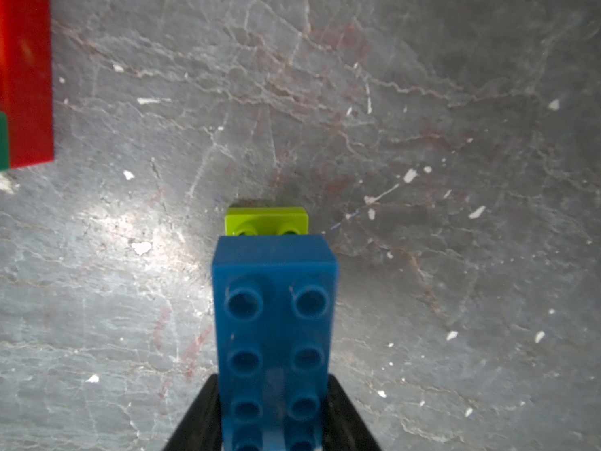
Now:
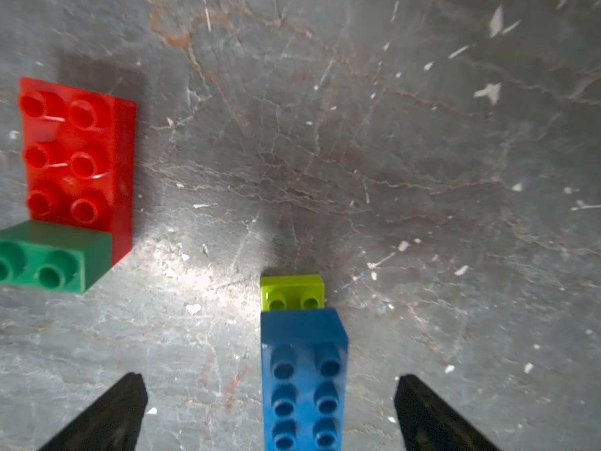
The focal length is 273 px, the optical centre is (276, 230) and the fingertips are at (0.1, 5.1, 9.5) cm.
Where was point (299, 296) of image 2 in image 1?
[275, 229]
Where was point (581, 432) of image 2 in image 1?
[586, 411]
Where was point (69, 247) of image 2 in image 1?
out of view
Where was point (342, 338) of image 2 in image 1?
[329, 264]
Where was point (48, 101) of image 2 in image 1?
out of view
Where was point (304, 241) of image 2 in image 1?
[285, 161]
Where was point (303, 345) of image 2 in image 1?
[275, 272]
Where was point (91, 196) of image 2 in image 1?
out of view
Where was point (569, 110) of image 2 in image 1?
out of view
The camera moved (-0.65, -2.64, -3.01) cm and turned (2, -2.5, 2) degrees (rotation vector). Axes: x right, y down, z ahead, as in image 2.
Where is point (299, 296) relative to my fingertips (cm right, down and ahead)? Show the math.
Same point in image 1: (275, 229)
Lens distortion: small, but non-square pixels can throw off triangulation
Depth by eye: about 13.3 cm
Right of the camera: about 1.1 cm
Down from the camera: about 3.0 cm
Offset = (right, down, depth) - fingertips = (1.1, 3.0, 13.3) - (0.1, 5.1, 9.5) = (1.0, -2.1, 3.8) cm
Between the fingers? no
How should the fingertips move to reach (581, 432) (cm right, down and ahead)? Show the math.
Same point in image 1: (586, 411)
Lens distortion: small
Without the rotation = (586, 411) rotated by (-2, 2.5, -2) degrees = (630, 423)
Disparity in x = 630 - 581 = 49 px
Pixels from centre = 630 - 276 = 354 px
Depth = (focal length * move right - pixels from centre * move ahead) / disparity = (273 * (-0.65) - 354 * (-3.01)) / 49 = (-177.45 - (-1065.54)) / 49 = 888.09 / 49 = 18.1 cm
Right of the camera: about 20.4 cm
Down from the camera: about 12.5 cm
Offset = (right, down, depth) - fingertips = (20.4, 12.5, 18.1) - (0.1, 5.1, 9.5) = (20.3, 7.4, 8.6) cm
Between the fingers? no
